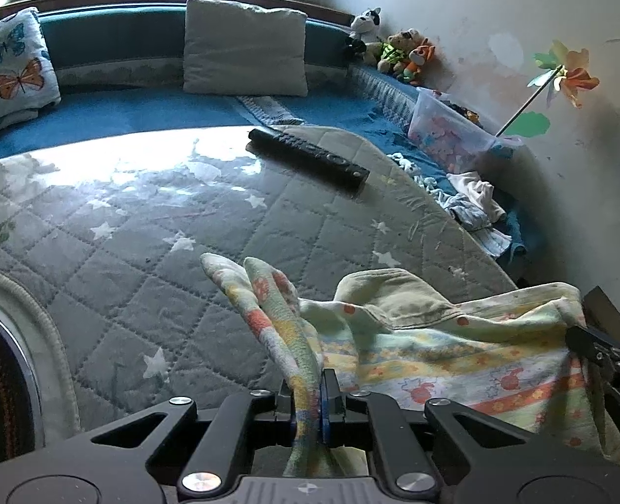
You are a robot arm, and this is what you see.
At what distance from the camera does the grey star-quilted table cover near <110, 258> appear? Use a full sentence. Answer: Measured from the camera, the grey star-quilted table cover near <110, 258> is 0.27 m away.
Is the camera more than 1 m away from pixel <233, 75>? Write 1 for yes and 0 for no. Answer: 1
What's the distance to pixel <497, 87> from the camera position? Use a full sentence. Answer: In camera coordinates, pixel <497, 87> has a depth of 1.37 m.
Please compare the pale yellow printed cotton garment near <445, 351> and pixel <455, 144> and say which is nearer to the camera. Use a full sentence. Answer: Between the pale yellow printed cotton garment near <445, 351> and pixel <455, 144>, the lens is nearest to the pale yellow printed cotton garment near <445, 351>.
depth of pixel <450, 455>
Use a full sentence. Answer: Seen from the camera, pixel <450, 455> lies at a depth of 0.07 m.
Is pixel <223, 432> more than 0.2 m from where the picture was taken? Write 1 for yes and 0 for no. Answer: 0
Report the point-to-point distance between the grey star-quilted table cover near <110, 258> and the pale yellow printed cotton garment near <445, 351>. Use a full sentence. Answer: The actual distance between the grey star-quilted table cover near <110, 258> and the pale yellow printed cotton garment near <445, 351> is close to 0.27 m.
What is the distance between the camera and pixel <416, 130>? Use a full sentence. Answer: The distance between the lens and pixel <416, 130> is 1.49 m.
